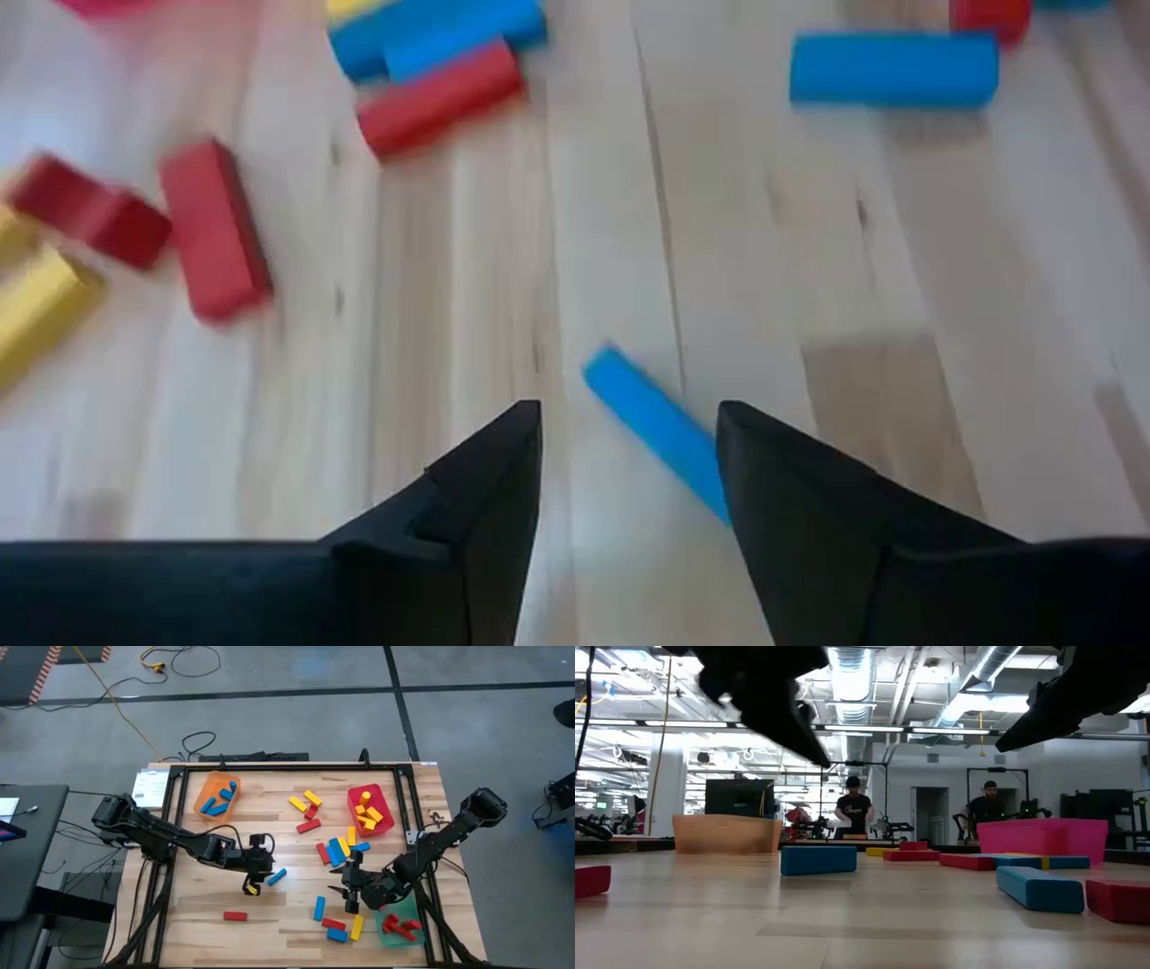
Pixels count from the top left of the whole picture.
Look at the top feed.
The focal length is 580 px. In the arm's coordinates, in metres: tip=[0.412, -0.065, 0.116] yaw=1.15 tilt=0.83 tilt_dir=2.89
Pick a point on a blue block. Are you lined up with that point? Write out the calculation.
Blue block: pixel (657, 433)
Going straight down, the gripper lands at: (663, 515)
Gap right in the image: about 0.000 m
Gap up in the image: about 0.021 m
Image right, in the arm's axes = (cos(yaw), sin(yaw)) = (cos(1.15), sin(1.15)) = (0.408, 0.913)
Image up, in the arm's axes = (-sin(yaw), cos(yaw)) = (-0.913, 0.408)
Move = gap right * image right + gap up * image up = 0.000 * (0.408, 0.913) + 0.021 * (-0.913, 0.408) = (-0.019, 0.009) m
New position = tip + move = (0.412, -0.065) + (-0.019, 0.009) = (0.393, -0.056) m
Distance to move = sqrt((-0.019)^2 + 0.009^2) = 0.021 m
Lined up (within 0.02 m)? 0.021 >= 0.02, so no
